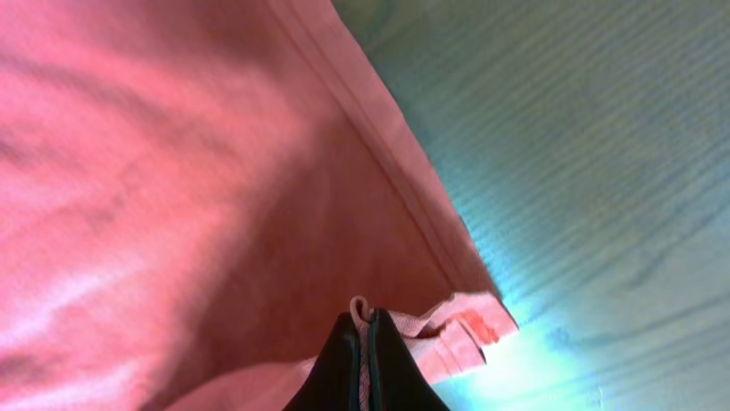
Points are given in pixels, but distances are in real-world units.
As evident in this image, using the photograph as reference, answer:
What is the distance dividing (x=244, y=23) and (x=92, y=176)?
0.083 m

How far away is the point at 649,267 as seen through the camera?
7.61 inches

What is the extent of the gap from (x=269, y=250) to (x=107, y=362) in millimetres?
105

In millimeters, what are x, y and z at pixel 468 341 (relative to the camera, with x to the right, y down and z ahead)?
(57, 74, 198)

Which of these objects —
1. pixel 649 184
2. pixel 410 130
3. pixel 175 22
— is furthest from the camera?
pixel 649 184

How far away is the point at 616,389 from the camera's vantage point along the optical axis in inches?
9.31

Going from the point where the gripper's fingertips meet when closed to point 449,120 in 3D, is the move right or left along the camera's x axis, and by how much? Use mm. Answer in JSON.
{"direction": "right", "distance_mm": 35}

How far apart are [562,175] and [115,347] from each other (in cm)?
22.6

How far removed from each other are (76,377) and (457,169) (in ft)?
0.695

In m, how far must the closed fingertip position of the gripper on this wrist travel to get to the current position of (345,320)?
0.013

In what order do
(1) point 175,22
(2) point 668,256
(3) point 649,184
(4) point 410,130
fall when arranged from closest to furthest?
1. (1) point 175,22
2. (4) point 410,130
3. (3) point 649,184
4. (2) point 668,256

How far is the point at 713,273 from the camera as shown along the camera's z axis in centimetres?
20.0

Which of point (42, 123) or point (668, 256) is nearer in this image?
point (42, 123)

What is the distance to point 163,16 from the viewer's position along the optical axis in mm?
120

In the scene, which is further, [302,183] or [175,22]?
[302,183]

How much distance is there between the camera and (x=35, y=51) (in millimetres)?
121

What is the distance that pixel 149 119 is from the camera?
13.3 centimetres

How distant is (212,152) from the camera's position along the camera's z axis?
0.142 metres

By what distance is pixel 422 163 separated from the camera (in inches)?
6.03

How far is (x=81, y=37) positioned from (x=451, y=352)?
0.209m

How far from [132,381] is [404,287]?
150 millimetres

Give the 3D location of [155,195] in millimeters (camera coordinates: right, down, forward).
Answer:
(-83, -3, 148)

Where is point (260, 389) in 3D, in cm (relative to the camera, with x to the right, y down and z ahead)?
(-5.4, 9.9, 19.7)

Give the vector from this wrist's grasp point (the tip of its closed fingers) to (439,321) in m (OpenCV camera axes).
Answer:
(0.040, 0.025, 0.094)

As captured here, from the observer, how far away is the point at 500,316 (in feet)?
0.642

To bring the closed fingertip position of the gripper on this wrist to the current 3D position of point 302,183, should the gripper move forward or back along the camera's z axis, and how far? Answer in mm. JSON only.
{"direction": "forward", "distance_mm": 58}

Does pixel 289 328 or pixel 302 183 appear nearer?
pixel 302 183
